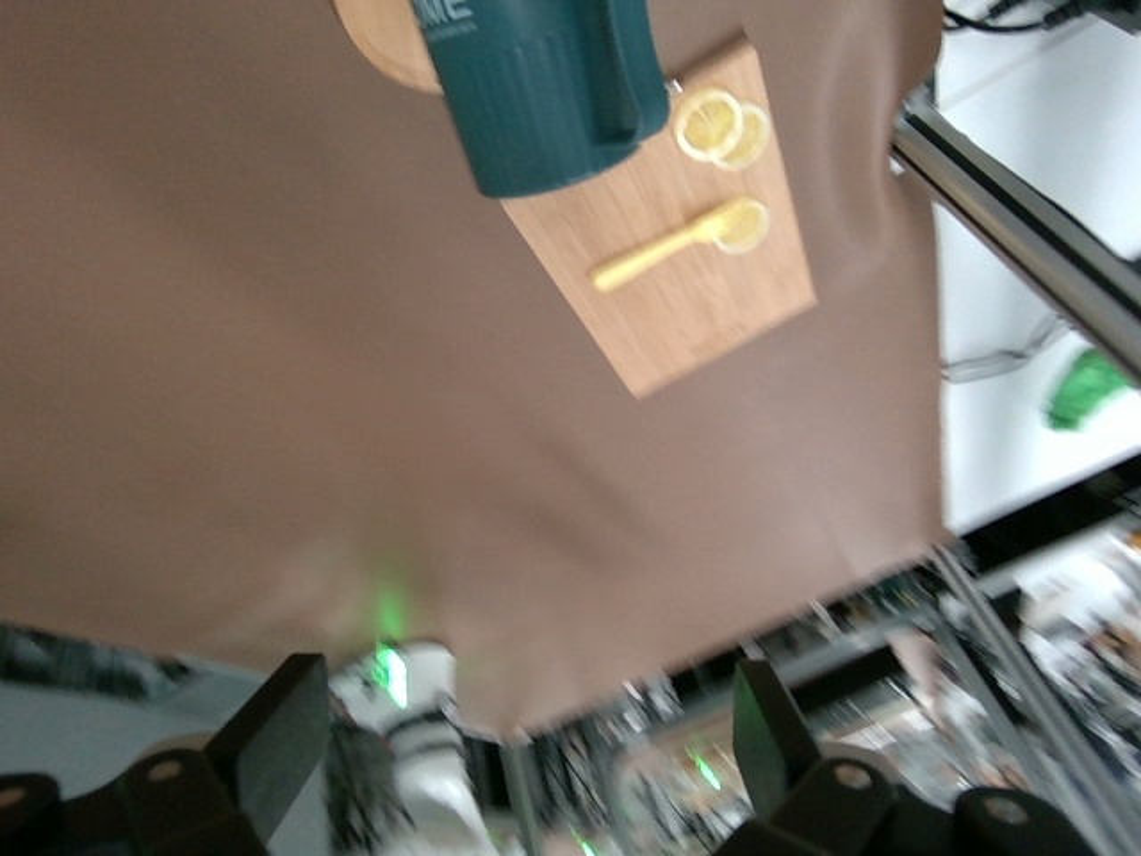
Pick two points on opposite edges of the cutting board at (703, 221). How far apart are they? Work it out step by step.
True span ≈ 23.8 cm
Opposite edges: (575, 309), (782, 167)
Apparent span = √((782 - 575)² + (309 - 167)²) = 251 px
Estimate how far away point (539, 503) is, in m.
0.989
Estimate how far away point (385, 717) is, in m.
1.168
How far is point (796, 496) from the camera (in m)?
1.207
